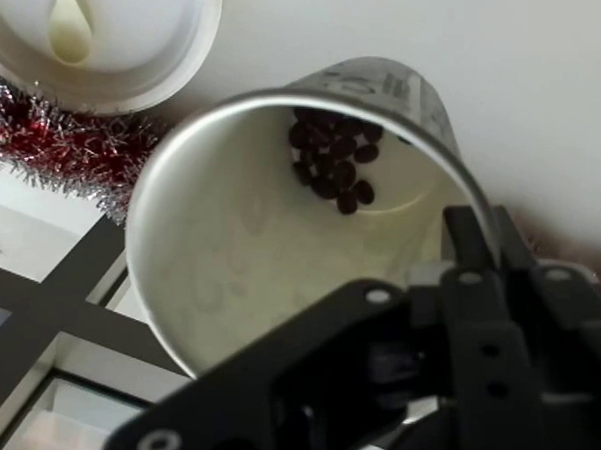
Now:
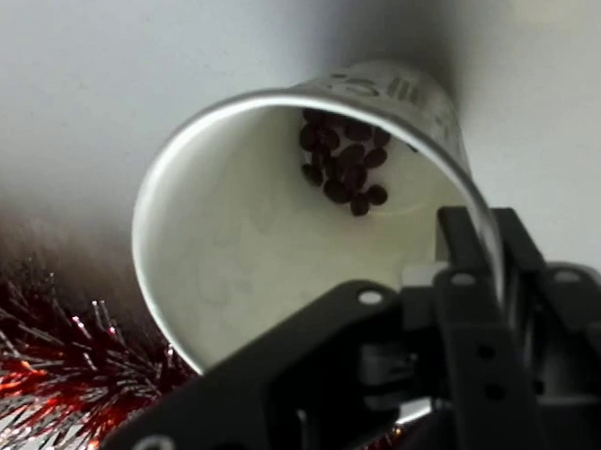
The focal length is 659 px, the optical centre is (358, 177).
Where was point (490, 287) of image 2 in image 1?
on the gripper
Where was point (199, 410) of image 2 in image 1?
on the gripper
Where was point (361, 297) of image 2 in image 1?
on the gripper
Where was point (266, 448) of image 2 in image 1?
on the gripper
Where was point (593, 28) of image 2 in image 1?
out of view
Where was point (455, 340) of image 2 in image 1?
on the gripper
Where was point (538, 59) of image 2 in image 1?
out of view
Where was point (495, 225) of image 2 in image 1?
on the gripper
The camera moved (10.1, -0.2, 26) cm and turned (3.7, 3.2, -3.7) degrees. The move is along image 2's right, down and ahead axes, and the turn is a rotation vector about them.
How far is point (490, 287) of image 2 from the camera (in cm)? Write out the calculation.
In image 1: it moves with the camera, so can't triangulate
Estimated depth ~ 12.6 cm
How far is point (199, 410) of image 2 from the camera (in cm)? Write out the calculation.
In image 1: it moves with the camera, so can't triangulate
Estimated depth ~ 9.2 cm
